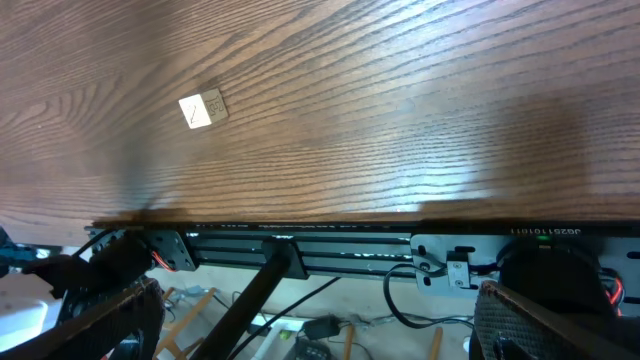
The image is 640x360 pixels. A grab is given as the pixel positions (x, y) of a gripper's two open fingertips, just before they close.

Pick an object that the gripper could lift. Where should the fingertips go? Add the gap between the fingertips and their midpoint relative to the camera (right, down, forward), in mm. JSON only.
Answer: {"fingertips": [[204, 83], [219, 127]], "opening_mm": 47, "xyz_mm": [-110, -76, 340]}

